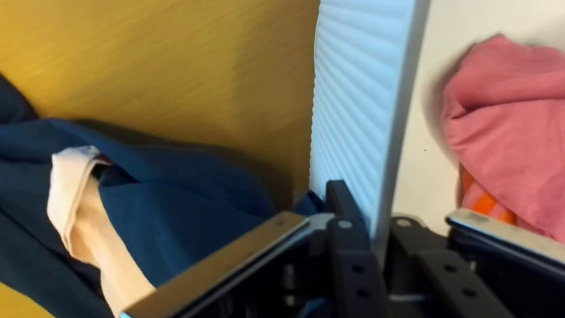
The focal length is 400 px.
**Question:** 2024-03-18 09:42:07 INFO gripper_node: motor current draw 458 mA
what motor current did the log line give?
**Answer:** the log line gives a motor current of 458 mA.

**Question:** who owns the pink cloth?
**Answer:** i can't tell who owns it from the photo.

**Question:** When you look at this picture and think about how far things are from the camera, which would you say is nearer, the spot at pixel (334, 222) or the point at (179, 63)?
**Answer:** Closer: the spot at pixel (334, 222)

**Question:** How do the spot at pixel (547, 255) and the spot at pixel (295, 12) compare, which is closer to the camera?
**Answer:** Pretty sure it's the spot at pixel (547, 255).

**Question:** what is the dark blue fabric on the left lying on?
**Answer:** a yellowish-brown surface

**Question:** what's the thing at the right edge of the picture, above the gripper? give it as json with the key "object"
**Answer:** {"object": "pink cloth"}

